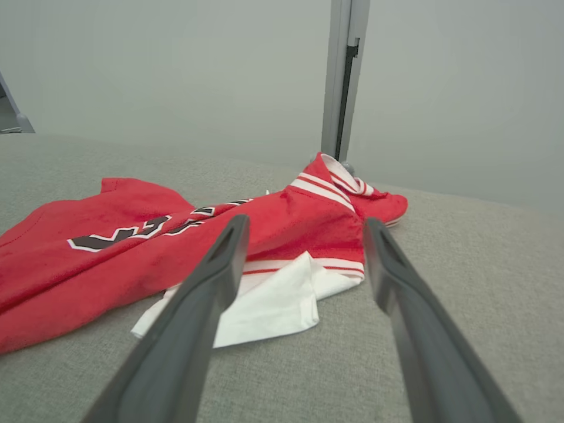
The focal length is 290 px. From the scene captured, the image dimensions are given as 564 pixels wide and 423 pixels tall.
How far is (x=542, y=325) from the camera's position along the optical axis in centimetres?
20.2

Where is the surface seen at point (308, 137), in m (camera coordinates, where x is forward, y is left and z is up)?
(0.659, -0.061, 0.173)

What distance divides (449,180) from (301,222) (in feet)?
1.72

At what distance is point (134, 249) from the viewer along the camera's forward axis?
22.8 centimetres

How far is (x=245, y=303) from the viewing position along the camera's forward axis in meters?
0.20

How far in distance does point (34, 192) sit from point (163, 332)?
15.46 inches

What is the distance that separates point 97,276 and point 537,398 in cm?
31.1

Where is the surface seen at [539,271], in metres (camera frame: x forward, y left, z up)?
(0.245, -0.245, -0.058)

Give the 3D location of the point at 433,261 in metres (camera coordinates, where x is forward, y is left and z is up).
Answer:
(0.256, -0.141, -0.047)

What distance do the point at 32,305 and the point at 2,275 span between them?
3.7 cm

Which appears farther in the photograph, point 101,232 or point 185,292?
point 101,232

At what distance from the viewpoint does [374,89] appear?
1.809 feet

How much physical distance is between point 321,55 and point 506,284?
503 millimetres

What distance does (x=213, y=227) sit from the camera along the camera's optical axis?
0.757ft

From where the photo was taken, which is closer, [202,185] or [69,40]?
[202,185]

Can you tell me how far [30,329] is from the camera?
7.63 inches

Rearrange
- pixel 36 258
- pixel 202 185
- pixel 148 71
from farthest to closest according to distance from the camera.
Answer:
1. pixel 148 71
2. pixel 202 185
3. pixel 36 258

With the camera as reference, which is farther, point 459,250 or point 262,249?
point 459,250

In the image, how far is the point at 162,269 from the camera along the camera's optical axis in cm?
21.9

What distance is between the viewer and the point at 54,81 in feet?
2.66

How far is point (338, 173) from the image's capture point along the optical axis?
0.28m

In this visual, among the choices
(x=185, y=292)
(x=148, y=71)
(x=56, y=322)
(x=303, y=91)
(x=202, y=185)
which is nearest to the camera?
(x=185, y=292)

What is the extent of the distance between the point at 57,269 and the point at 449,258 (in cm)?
32.5
